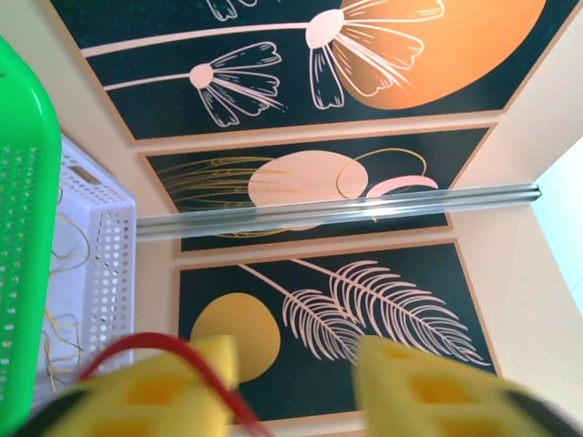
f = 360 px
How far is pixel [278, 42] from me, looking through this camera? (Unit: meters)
0.448 m
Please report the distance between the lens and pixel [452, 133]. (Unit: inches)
25.2 in
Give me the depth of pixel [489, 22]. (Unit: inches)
17.7 in
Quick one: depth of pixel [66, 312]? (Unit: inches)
21.1 in
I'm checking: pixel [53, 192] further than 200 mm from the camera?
Yes
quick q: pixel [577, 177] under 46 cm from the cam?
No
